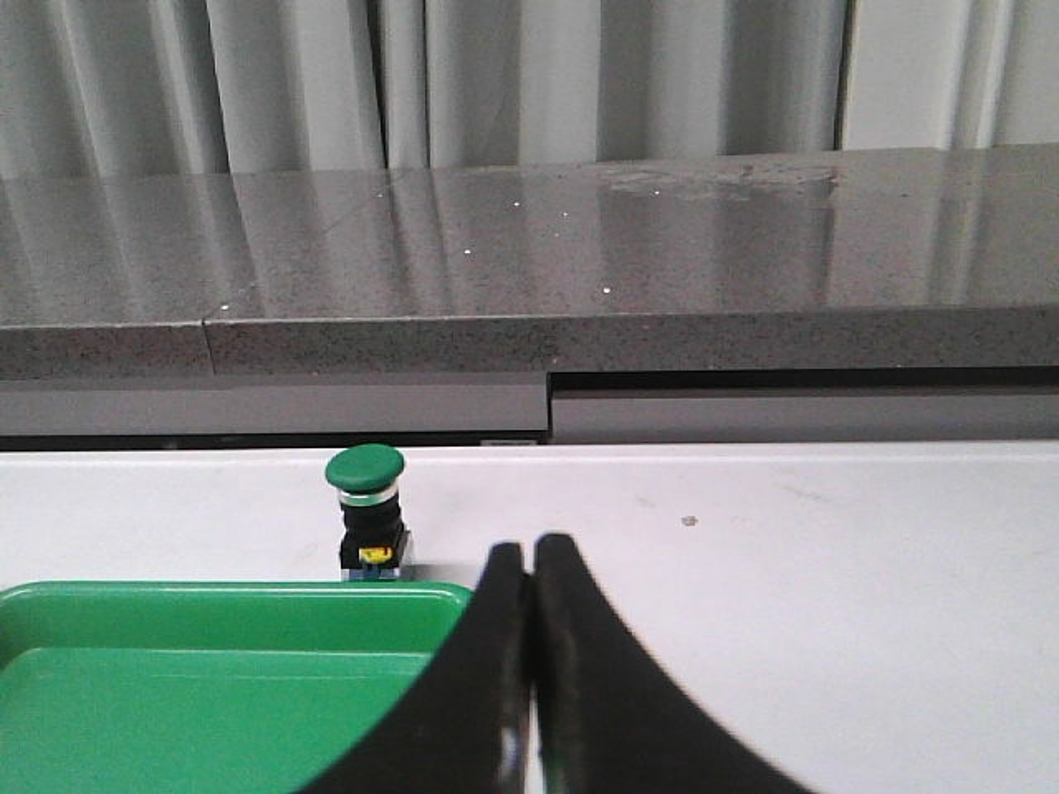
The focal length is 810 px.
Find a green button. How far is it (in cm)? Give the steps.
Position in the image: (369, 467)
Opposite edges: (326, 468), (402, 468)
Size in pixels = 402 - 326 = 76 px
True size: about 3.7 cm
Distance = focal length * true size / size in pixels = 810 * 3.7 / 76 = 39.4 cm
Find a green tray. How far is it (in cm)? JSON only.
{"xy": [141, 685], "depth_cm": 37.3}
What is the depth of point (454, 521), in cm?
48.4
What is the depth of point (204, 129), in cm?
102.8
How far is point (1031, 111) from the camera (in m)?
0.973
